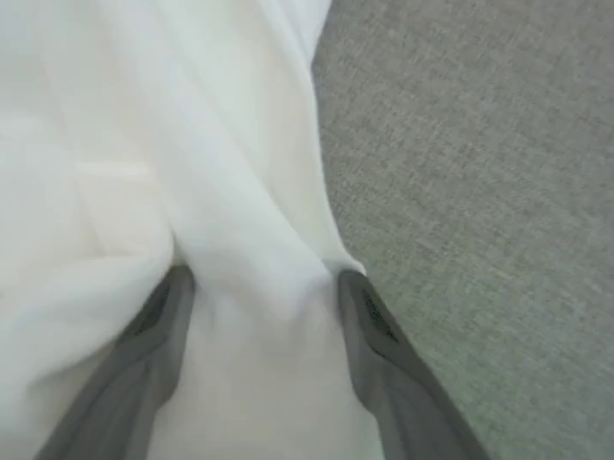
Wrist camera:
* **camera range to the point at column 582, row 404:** 0.10 m.
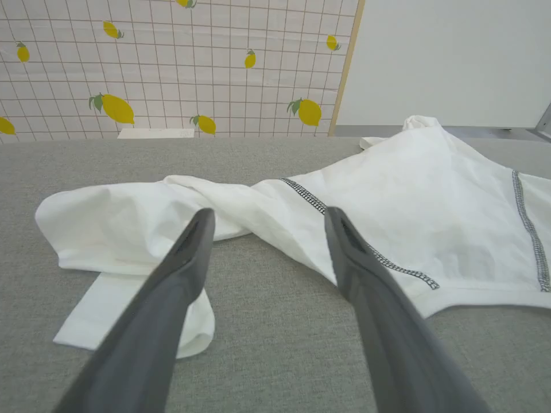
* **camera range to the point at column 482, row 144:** 0.47 m.
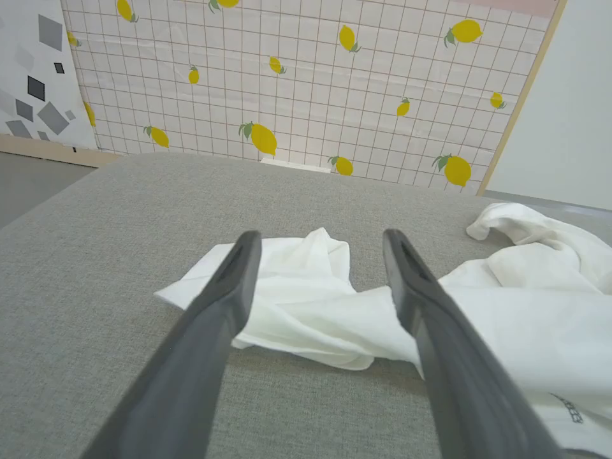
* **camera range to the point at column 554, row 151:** 0.99 m.
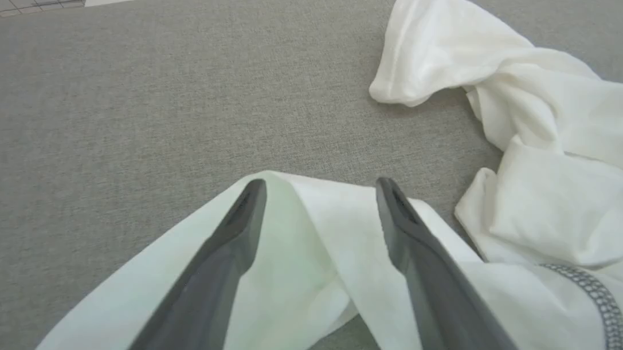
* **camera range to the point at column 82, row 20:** 0.21 m.
